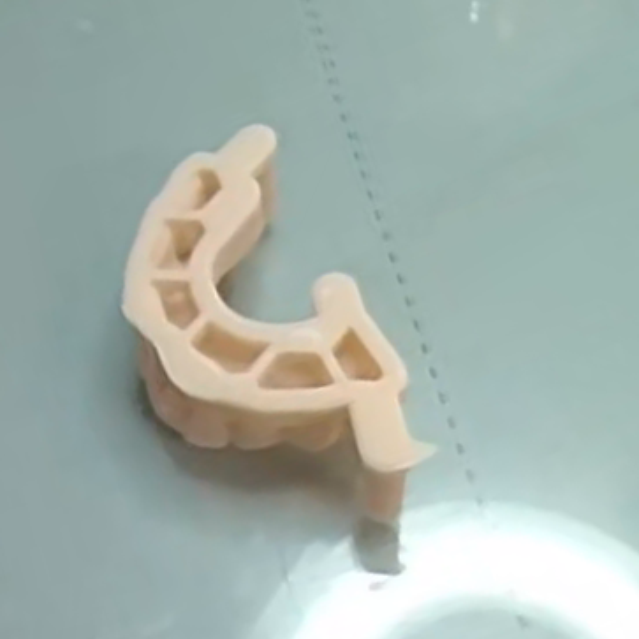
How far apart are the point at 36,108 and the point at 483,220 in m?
0.075

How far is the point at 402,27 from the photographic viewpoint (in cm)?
21.3

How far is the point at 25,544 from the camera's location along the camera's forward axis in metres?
0.161

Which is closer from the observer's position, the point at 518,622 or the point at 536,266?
the point at 518,622

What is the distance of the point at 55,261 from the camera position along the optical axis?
0.186m

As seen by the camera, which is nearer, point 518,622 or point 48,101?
point 518,622

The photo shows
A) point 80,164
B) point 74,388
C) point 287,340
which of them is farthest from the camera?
point 80,164

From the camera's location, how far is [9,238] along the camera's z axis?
18.9cm

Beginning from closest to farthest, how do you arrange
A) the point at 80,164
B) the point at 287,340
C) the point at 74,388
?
1. the point at 287,340
2. the point at 74,388
3. the point at 80,164

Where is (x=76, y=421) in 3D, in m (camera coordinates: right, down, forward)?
(-0.033, 0.014, 0.171)

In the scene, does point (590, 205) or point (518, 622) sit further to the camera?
point (590, 205)

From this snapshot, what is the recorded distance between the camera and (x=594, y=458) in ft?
0.549

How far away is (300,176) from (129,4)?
49mm

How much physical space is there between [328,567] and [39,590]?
3.7cm

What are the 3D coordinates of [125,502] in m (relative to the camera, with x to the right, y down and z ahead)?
(-0.025, 0.024, 0.163)

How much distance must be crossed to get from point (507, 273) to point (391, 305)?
0.018 metres

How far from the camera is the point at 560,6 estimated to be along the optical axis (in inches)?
8.43

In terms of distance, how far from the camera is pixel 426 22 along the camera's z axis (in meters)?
0.214

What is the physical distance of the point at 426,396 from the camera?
17.2 cm

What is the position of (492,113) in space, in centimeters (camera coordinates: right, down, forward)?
(2.8, -3.3, 20.2)

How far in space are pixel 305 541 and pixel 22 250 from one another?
0.211ft

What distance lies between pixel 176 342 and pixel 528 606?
0.054 meters

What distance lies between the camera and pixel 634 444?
0.551ft
